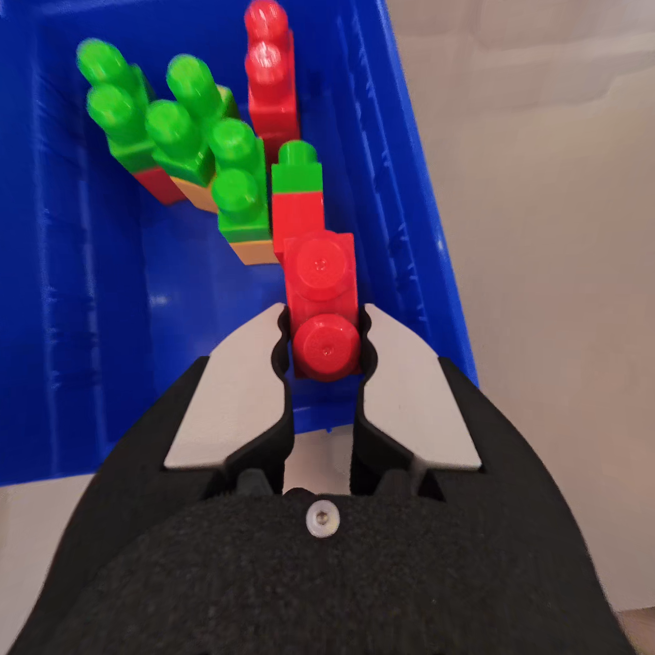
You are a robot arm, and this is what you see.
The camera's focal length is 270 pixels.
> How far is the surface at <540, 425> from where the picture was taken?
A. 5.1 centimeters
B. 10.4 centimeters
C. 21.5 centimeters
C.
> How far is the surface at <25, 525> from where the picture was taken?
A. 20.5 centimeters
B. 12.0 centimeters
A.
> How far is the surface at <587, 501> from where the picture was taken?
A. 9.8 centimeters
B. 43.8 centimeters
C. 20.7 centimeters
C.
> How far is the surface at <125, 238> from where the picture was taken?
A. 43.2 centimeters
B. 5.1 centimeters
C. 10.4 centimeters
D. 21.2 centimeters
D.
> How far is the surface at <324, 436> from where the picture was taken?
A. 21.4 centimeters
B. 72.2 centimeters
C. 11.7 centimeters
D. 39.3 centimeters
A.
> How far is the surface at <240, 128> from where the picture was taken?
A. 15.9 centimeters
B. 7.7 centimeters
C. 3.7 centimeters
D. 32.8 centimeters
A.
